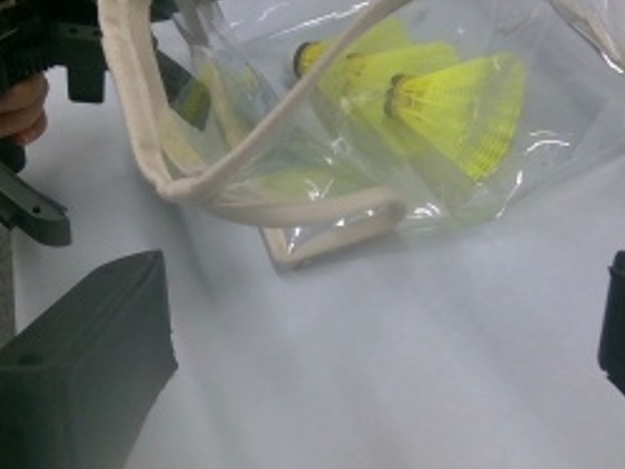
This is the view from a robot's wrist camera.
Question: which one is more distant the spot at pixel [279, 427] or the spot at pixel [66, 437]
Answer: the spot at pixel [279, 427]

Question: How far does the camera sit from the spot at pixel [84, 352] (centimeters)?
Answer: ~6.6 centimeters

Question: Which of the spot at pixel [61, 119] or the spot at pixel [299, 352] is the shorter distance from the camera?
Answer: the spot at pixel [299, 352]

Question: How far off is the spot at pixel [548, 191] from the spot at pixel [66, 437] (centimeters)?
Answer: ~27.6 centimeters

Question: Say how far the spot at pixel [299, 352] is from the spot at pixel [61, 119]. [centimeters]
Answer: ~25.8 centimeters

